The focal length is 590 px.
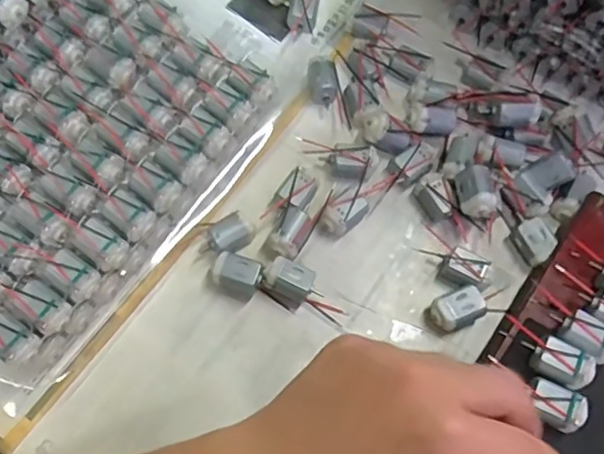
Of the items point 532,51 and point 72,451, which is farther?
point 532,51

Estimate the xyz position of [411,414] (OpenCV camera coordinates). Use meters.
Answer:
(0.041, 0.071, 0.221)

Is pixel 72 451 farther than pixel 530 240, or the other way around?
pixel 530 240

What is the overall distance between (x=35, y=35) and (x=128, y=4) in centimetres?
5.9

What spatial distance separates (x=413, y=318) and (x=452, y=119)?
0.407 ft

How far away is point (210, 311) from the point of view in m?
0.330

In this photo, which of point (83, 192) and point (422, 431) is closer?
point (422, 431)

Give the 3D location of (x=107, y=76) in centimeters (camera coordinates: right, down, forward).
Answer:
(-11.4, -8.8, 34.4)

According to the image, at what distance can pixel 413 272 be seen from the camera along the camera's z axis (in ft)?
1.165

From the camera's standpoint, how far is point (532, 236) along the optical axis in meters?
0.356

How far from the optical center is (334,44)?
416 millimetres

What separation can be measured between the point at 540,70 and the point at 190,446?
0.328 meters

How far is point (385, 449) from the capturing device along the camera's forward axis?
0.713 feet

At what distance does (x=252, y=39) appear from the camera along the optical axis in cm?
40.8

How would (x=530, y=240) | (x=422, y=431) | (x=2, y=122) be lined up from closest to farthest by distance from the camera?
(x=422, y=431)
(x=2, y=122)
(x=530, y=240)

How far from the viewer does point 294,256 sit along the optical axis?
0.343m

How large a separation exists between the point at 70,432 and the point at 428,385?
190mm

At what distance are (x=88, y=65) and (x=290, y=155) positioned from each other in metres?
0.132

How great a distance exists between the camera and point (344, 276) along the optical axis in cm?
34.9

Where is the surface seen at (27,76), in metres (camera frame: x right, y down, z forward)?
(-0.159, -0.087, 0.336)

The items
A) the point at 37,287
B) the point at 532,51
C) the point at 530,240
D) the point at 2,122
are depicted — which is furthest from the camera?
the point at 532,51

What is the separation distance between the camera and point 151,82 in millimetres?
342

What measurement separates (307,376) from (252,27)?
0.842 ft
